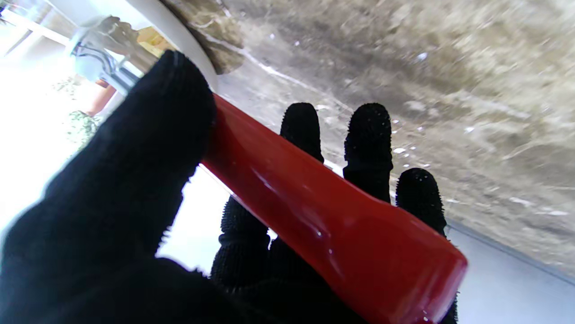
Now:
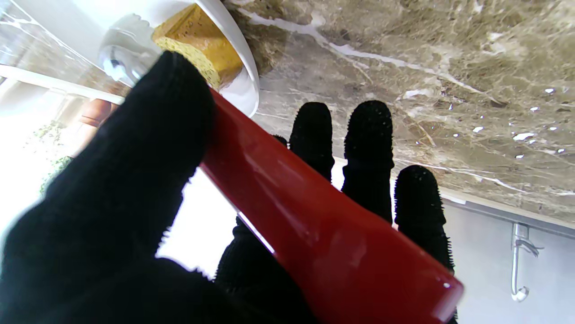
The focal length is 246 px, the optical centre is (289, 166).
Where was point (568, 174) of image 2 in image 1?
[445, 185]
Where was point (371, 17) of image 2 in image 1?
[277, 54]
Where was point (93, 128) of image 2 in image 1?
[103, 89]
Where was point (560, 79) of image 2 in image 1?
[399, 115]
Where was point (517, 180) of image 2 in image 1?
hidden
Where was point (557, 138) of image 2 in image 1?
[421, 156]
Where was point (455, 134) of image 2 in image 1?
hidden
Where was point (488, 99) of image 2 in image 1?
hidden
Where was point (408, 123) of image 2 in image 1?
[329, 128]
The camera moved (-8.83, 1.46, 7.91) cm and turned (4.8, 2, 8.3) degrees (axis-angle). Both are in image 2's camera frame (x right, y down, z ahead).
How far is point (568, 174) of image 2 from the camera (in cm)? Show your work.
Same point in image 1: (445, 185)
Lens distortion: too large to triangulate
Depth by eye ~ 24.1 cm
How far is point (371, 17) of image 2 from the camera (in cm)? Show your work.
Same point in image 1: (277, 54)
Lens distortion: small
Without the rotation = (277, 54) rotated by (-4.8, -2, -8.3) degrees = (255, 81)
Disparity in x = 255 - 371 = -116 px
Pixels from centre = 255 - 289 = -34 px
Depth = (focal length * move right - pixels from centre * move ahead) / disparity = (246 * (-8.83) - (-34) * 7.91) / (-116) = (-2172.18 - (-268.94)) / (-116) = -1903.24 / (-116) = 16.4 cm
